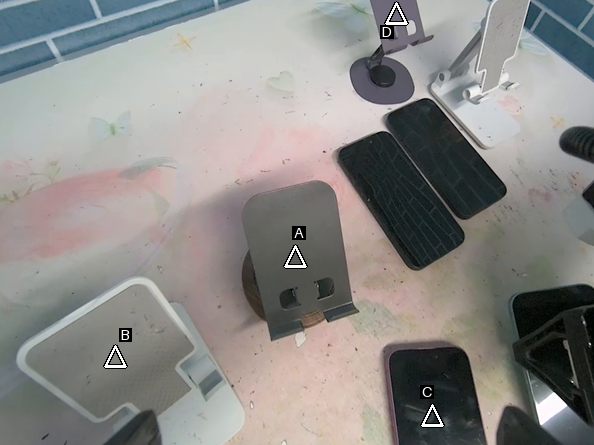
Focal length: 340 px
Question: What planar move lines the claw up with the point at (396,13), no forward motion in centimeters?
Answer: 7.4 centimeters to the right, 10.7 centimeters up.

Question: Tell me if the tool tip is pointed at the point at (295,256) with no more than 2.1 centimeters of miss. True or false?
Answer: False.

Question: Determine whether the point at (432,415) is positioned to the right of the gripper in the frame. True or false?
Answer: True.

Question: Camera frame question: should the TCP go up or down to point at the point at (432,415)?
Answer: Down.

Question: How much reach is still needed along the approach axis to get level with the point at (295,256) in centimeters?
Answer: 14.4 centimeters.

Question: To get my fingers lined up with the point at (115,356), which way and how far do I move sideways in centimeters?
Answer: 11.1 centimeters to the left.

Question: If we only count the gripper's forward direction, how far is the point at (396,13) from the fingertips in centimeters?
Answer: 36.5 centimeters.

